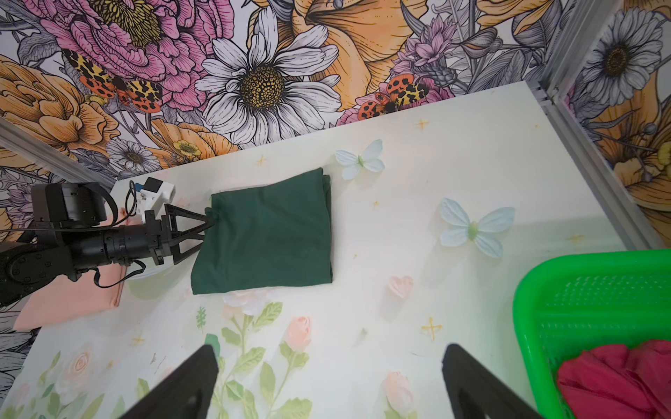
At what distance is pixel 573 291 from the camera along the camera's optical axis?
0.840ft

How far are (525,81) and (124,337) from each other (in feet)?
3.14

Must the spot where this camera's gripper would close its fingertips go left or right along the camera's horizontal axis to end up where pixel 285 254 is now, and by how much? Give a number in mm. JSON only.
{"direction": "left", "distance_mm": 82}

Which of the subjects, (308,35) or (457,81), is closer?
(308,35)

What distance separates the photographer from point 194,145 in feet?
2.07

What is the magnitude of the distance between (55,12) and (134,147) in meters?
0.29

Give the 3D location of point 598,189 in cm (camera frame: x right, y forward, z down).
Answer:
(42.1, 36.6, -4.3)

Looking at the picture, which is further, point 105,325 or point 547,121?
point 105,325

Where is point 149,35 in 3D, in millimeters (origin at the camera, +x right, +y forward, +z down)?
(-320, 418, -305)

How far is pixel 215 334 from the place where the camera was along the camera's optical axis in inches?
16.15

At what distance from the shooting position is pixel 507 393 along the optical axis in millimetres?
67

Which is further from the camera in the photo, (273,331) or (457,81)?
(457,81)

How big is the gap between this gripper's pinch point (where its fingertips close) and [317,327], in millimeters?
295

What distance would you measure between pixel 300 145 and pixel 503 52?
0.45m

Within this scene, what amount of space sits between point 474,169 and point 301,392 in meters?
0.44

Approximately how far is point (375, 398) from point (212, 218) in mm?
426

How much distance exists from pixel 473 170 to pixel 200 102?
582mm

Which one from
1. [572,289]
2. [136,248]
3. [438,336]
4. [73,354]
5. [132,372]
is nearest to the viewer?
[572,289]

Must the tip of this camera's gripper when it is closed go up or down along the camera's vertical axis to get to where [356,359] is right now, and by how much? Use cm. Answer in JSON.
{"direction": "down", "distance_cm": 13.7}

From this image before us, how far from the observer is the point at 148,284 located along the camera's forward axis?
0.50 meters

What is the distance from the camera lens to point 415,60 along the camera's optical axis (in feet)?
1.53

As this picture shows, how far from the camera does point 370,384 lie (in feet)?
1.04

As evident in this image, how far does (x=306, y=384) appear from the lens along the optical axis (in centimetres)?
33.7

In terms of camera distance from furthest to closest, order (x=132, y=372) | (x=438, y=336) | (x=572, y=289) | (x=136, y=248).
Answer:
(x=132, y=372) > (x=136, y=248) > (x=438, y=336) > (x=572, y=289)

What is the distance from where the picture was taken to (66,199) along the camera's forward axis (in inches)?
13.37

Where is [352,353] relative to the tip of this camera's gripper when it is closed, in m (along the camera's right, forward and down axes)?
(0.032, 0.245, 0.131)

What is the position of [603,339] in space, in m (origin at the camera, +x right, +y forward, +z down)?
(0.317, 0.271, 0.130)
